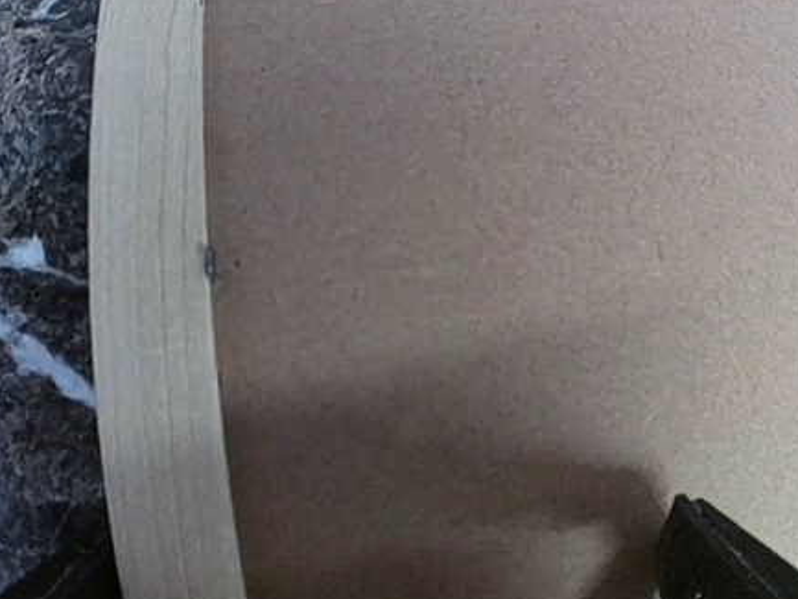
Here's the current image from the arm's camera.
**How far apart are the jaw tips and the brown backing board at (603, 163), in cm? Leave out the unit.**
8.1

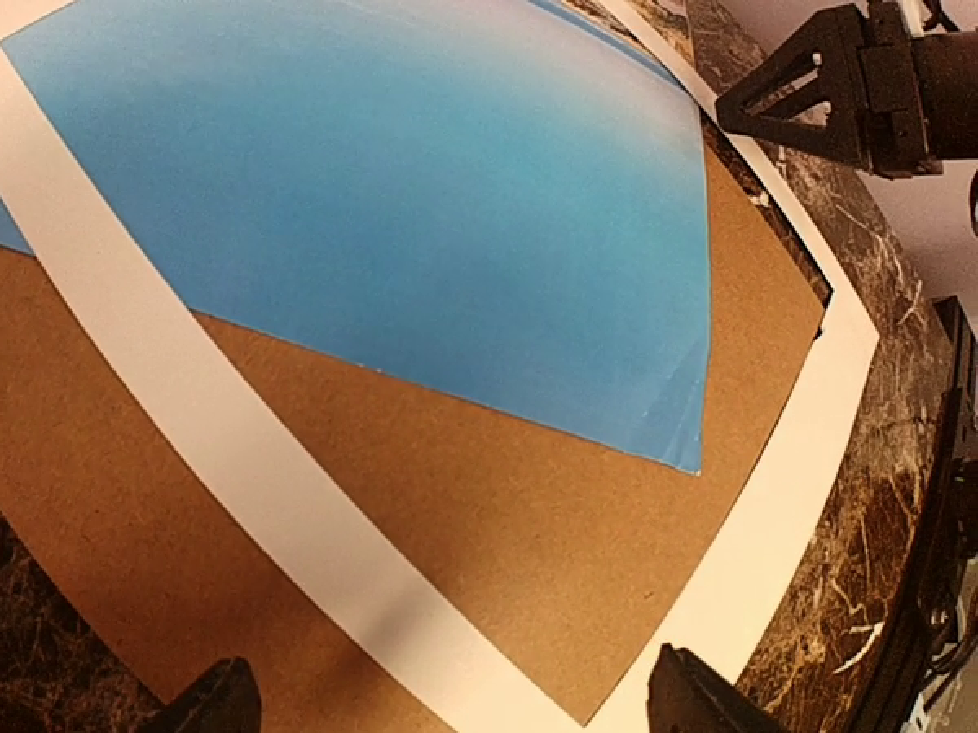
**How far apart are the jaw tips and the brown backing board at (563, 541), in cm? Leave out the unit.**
7.6

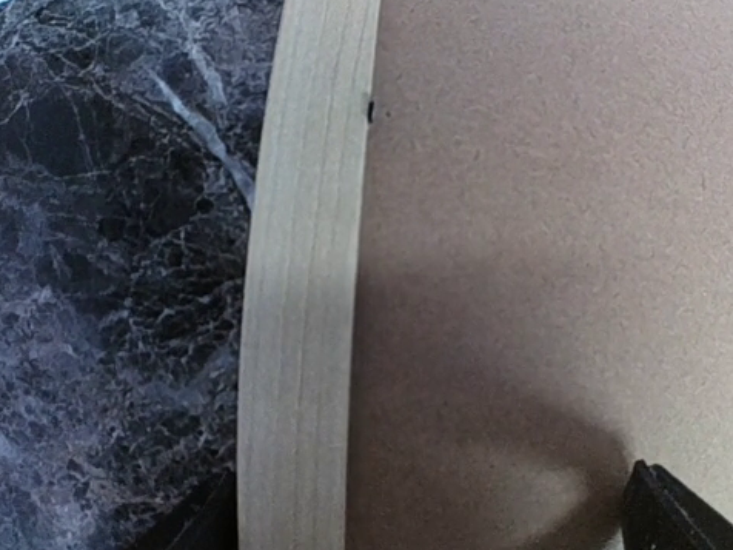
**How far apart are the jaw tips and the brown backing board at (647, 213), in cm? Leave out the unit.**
7.8

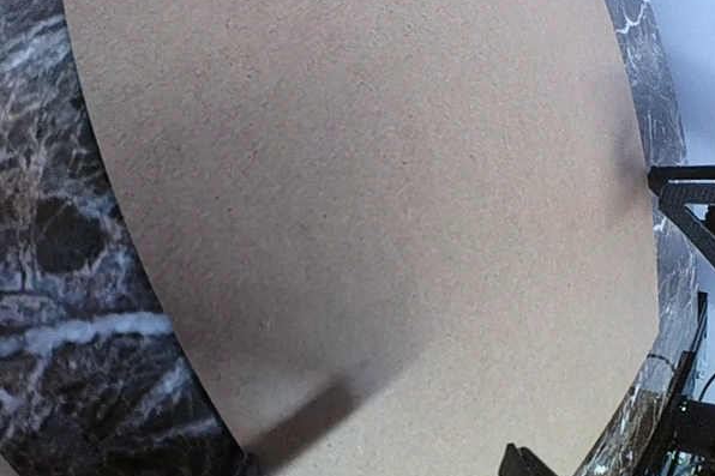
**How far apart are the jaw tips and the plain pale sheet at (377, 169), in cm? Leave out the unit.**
8.1

